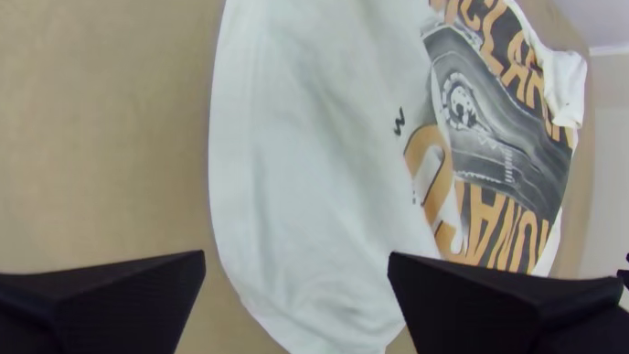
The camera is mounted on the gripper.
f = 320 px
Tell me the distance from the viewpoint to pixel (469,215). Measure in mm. Estimated at 289 millimetres.
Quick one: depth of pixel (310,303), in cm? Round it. Depth: 24 centimetres.
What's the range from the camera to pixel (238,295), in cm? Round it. 21 centimetres or so.
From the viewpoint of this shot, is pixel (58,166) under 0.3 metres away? Yep.
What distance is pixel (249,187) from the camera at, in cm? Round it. 21 centimetres or so.
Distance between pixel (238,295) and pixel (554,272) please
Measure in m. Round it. About 0.61 metres.
